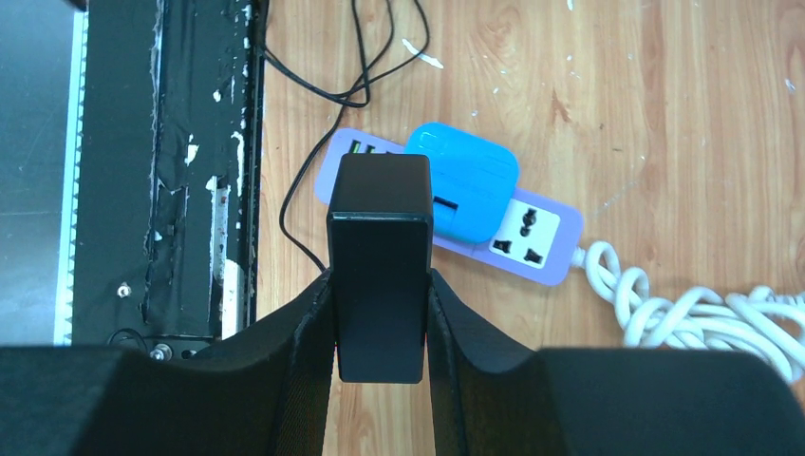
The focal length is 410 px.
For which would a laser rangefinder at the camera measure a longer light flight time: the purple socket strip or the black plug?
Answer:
The purple socket strip.
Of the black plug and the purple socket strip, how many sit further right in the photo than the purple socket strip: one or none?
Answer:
None.
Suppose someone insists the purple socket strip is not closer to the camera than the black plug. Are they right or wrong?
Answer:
Right.
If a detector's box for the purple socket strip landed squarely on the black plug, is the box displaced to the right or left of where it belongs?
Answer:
Left.
